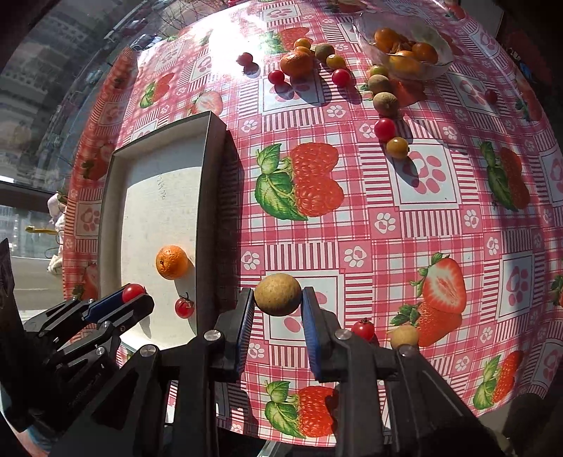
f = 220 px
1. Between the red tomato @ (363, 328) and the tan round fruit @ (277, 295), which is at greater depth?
the red tomato
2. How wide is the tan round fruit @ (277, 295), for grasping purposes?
2.5 cm
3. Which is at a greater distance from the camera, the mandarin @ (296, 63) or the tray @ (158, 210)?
the tray
